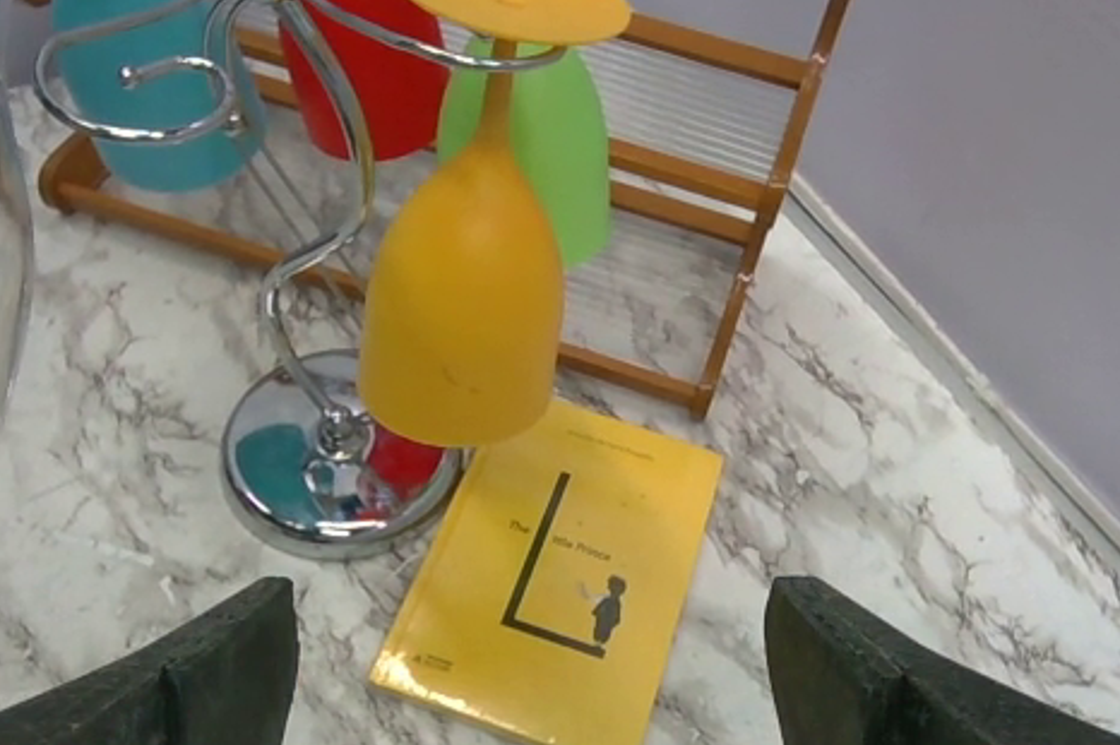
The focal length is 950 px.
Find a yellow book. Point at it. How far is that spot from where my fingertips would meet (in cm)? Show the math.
Where the fingertips would meet: at (533, 594), depth ≈ 14.9 cm
Yellow book: at (537, 618), depth ≈ 53.0 cm
Forward = object depth - fingertip depth = 53.0 - 14.9 = 38.1 cm
Right of the fingertips ≈ -1.5 cm
Down from the fingertips ≈ 6.0 cm
Straight-line distance = sqrt(forward^2 + right^2 + down^2) = sqrt(38.1^2 + (-1.5)^2 + 6.0^2) = 38.6 cm
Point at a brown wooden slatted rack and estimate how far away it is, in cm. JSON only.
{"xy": [73, 179], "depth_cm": 66.7}
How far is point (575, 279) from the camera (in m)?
0.695
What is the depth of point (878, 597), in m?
0.578
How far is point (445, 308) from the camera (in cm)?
34.6
